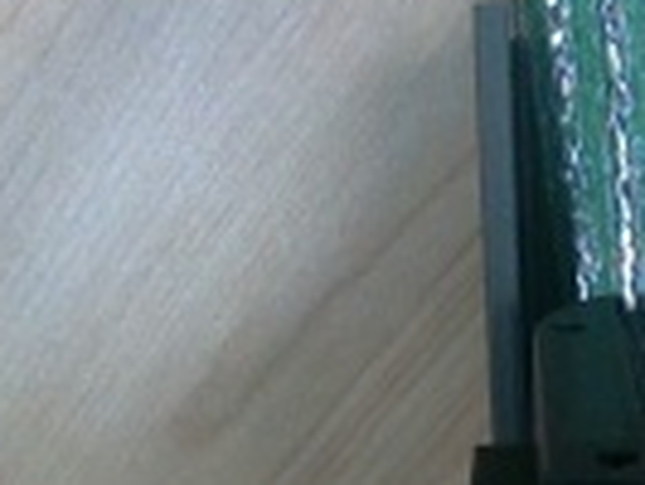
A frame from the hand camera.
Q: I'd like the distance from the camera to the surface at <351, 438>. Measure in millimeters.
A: Roughly 153 millimeters
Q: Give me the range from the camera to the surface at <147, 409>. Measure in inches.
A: Roughly 6.3 inches
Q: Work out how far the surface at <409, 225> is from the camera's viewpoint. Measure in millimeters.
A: Roughly 148 millimeters
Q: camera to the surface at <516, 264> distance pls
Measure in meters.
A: Roughly 0.115 meters
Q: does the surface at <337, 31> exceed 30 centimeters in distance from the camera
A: No
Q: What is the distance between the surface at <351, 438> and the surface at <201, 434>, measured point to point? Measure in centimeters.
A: Roughly 2.2 centimeters
